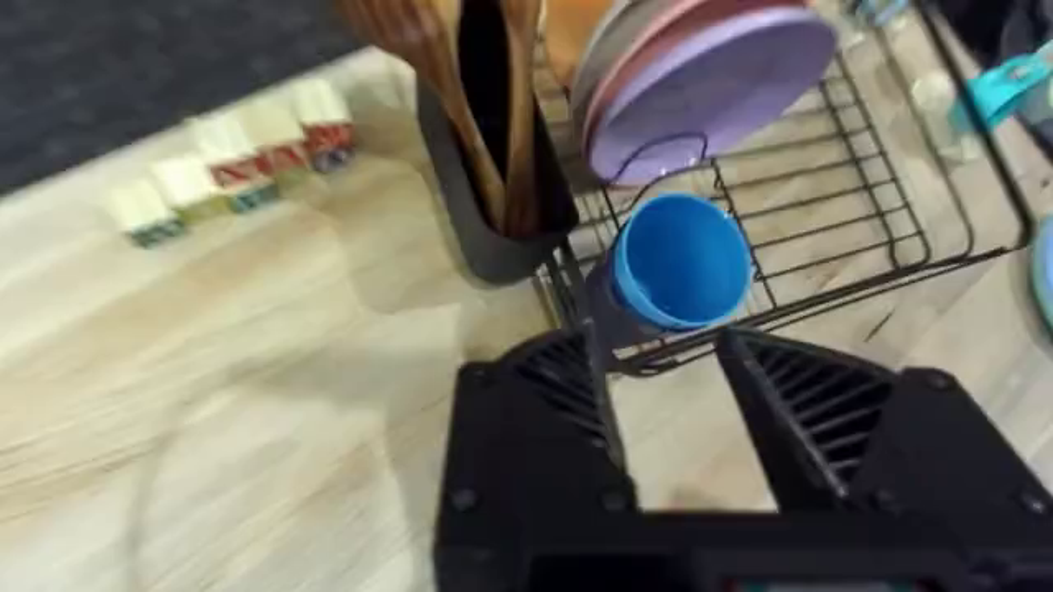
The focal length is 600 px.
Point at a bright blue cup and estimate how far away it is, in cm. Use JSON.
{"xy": [681, 252], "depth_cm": 38.0}
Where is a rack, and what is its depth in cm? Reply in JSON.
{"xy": [853, 235], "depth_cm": 54.2}
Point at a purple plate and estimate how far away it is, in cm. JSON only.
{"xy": [718, 89], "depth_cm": 43.3}
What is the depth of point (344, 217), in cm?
42.1
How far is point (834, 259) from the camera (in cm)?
52.9
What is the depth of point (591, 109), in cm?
39.0
